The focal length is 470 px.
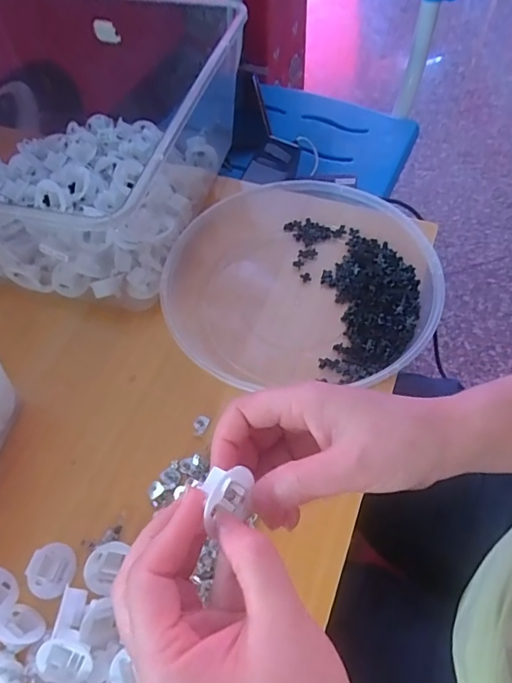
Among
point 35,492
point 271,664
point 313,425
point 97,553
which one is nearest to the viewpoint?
point 271,664

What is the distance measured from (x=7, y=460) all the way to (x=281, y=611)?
0.31 m

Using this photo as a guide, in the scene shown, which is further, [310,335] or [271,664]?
[310,335]

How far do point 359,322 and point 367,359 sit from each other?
38 millimetres

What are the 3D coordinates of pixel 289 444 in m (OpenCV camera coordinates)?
(0.019, 0.059, 0.270)

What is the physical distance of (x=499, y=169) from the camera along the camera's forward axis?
1.53 meters

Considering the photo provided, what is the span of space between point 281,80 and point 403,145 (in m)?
0.86

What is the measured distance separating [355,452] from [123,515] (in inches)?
8.10

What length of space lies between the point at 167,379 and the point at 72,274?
14.4cm

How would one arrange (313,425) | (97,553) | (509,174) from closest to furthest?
(313,425) → (97,553) → (509,174)

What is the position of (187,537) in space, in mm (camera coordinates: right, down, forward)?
(-29, 83, 199)

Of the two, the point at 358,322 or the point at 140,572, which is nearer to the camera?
the point at 140,572

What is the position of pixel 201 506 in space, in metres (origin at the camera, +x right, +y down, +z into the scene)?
(-0.024, 0.074, 0.210)

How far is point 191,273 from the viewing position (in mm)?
447

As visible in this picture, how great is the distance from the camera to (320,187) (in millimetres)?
468

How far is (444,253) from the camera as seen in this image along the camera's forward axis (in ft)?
3.92

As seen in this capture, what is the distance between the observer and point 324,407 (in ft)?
0.77

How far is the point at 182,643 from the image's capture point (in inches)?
6.84

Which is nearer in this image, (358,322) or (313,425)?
(313,425)

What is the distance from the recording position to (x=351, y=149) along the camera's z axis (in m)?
0.74

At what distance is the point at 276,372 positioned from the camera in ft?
1.31

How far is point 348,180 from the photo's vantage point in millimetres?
614
